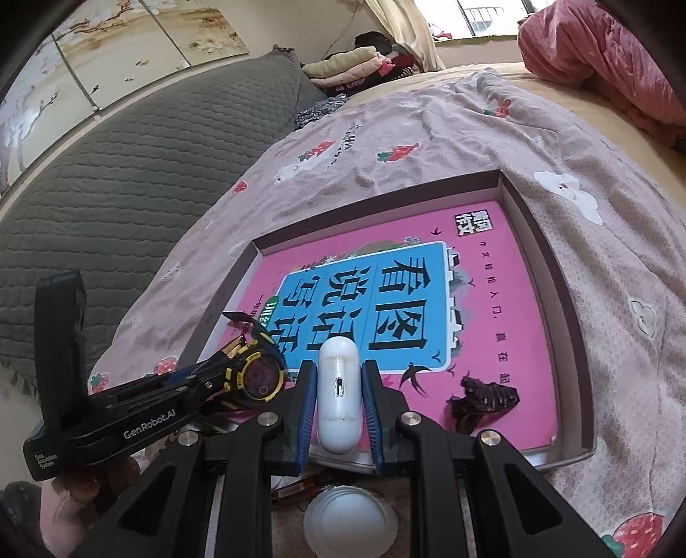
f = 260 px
excess range of point (x=211, y=226) relative to the white earbud case located at (x=338, y=399) (cm)	45.7
excess range of point (x=200, y=157) relative to point (x=510, y=330) (cm)	61.3
excess range of point (x=314, y=335) relative to point (x=252, y=453) (cm)	14.1
point (x=148, y=137) z-depth (cm)	57.2
point (x=228, y=217) depth (cm)	53.9
